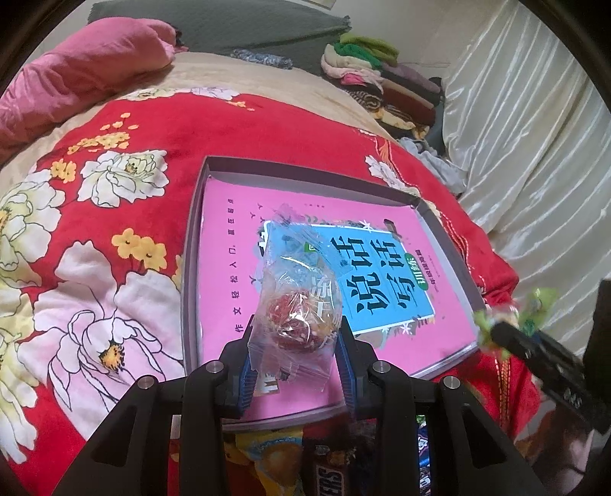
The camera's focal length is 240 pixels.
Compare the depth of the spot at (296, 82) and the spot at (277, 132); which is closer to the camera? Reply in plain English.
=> The spot at (277, 132) is nearer.
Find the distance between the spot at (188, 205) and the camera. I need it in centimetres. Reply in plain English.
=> Its depth is about 19.0 centimeters.
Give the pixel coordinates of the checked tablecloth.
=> I don't see a checked tablecloth.
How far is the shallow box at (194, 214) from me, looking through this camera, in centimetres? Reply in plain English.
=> Depth: 16.5 centimeters.
